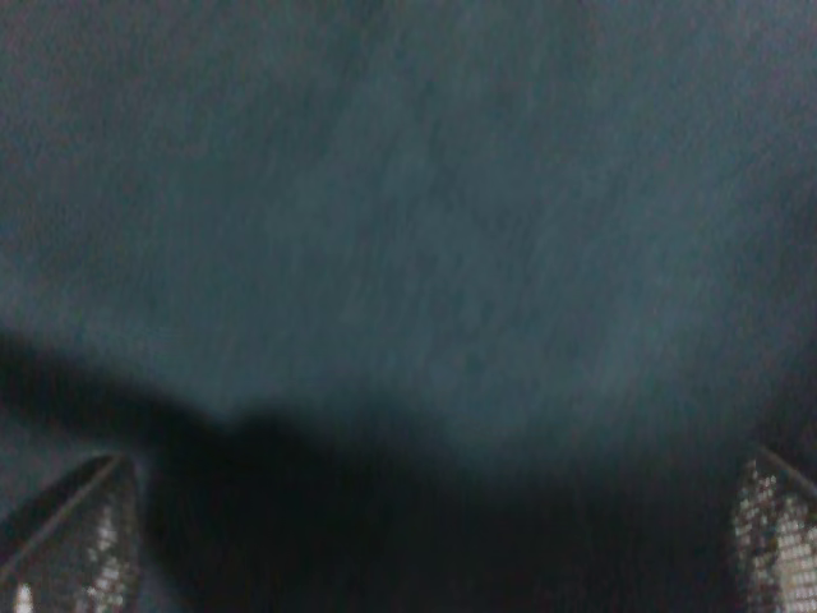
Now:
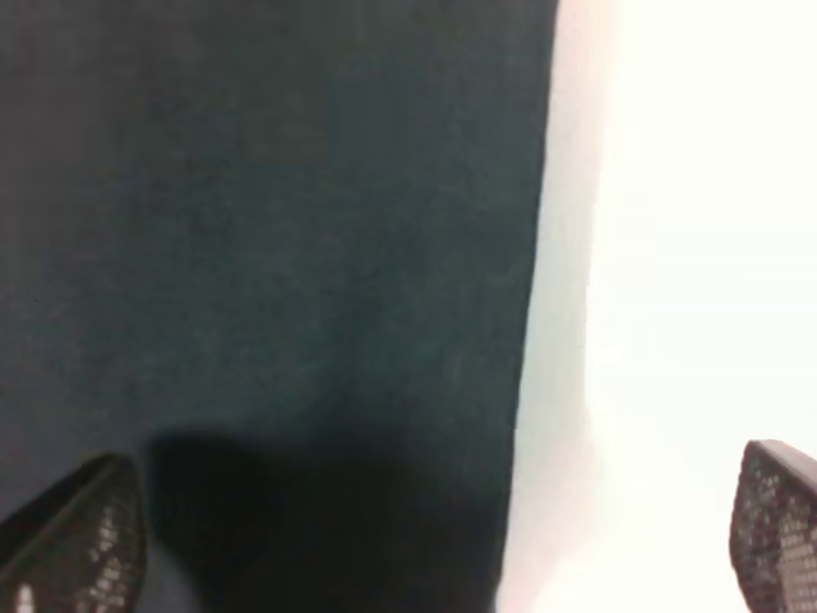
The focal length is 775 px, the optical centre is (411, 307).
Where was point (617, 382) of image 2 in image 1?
out of view
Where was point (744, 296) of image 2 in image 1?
out of view
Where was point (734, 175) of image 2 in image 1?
out of view
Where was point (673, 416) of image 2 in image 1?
out of view
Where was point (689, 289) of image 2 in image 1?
out of view
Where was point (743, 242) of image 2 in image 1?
out of view
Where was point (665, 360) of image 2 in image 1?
out of view
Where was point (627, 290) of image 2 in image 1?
out of view
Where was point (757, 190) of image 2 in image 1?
out of view
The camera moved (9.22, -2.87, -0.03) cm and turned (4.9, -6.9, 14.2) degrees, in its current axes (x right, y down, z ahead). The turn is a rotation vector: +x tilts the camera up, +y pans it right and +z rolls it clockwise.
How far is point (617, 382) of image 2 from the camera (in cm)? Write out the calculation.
Match in image 1: out of view, so can't triangulate
Depth by eye: about 14.9 cm
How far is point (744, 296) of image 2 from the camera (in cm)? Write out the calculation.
Match in image 1: out of view, so can't triangulate
Depth by eye: about 14.5 cm
